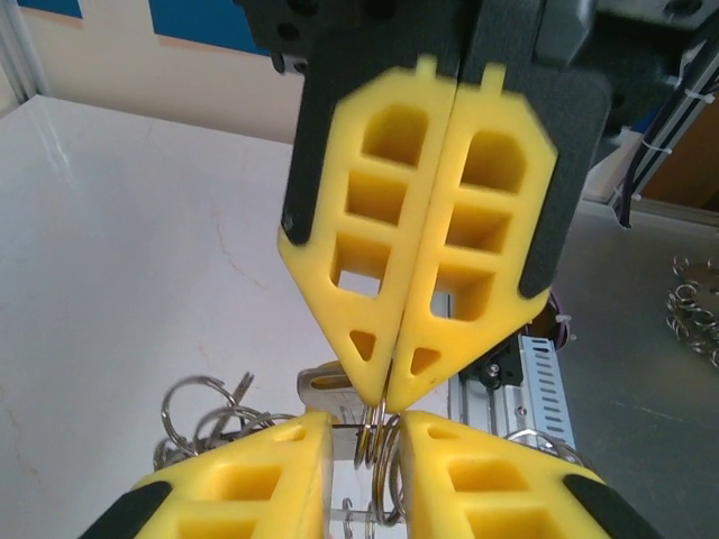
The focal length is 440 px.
What's the depth of the spot at pixel [420, 107] in this frame?
Answer:
Looks like 7.5 centimetres.
The spot at pixel [527, 56] is it farther from camera than the spot at pixel [78, 380]? Write 1 for yes and 0 for no.
Answer:
0
Please report the distance between the lens and the spot at pixel [123, 383].
Answer:
That's 42.1 centimetres.
What depth would a depth sensor at the camera report for the spot at pixel [621, 298]?
Answer:
Close to 60.1 centimetres.
So how far away from us is the spot at pixel [329, 293] in this picture?
Answer:
I'd say 8.2 centimetres.
